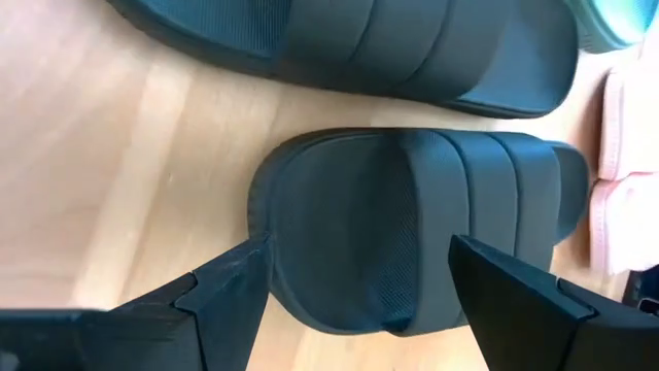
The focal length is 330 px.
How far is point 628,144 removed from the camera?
0.900 feet

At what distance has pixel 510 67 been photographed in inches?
6.92

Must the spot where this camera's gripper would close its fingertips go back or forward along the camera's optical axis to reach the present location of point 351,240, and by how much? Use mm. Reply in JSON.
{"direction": "forward", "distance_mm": 26}

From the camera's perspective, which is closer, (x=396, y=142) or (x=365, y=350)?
(x=396, y=142)

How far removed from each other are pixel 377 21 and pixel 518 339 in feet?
0.290

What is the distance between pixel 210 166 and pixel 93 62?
0.048 metres

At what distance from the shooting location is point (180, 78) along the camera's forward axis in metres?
0.117

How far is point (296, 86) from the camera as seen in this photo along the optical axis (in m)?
0.139

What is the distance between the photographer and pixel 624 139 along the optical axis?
26.9cm

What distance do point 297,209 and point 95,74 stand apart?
7.8 cm

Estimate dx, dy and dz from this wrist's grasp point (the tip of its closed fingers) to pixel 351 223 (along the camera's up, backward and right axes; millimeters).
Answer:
(5, -26, -3)

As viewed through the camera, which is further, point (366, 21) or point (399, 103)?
point (399, 103)

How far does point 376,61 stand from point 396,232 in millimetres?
64

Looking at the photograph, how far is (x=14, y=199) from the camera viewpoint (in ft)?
0.323

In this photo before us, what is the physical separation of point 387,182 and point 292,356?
96 millimetres

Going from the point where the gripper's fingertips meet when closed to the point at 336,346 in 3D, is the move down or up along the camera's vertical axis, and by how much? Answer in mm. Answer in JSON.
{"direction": "down", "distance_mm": 63}

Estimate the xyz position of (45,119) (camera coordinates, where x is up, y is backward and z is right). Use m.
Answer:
(0.021, -0.099, -0.087)

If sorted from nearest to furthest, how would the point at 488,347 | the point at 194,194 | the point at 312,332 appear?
the point at 488,347 < the point at 194,194 < the point at 312,332

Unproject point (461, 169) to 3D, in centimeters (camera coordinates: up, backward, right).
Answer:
(0.8, -13.5, 5.2)

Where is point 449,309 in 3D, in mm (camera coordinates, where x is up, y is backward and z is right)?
(-50, -138, 49)

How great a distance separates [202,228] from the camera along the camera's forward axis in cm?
12.9

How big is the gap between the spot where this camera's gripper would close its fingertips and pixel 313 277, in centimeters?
3.0

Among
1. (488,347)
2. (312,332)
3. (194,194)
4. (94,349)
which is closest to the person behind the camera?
(94,349)

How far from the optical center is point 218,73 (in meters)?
0.124

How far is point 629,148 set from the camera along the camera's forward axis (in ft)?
0.907

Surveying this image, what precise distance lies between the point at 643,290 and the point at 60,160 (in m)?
0.570
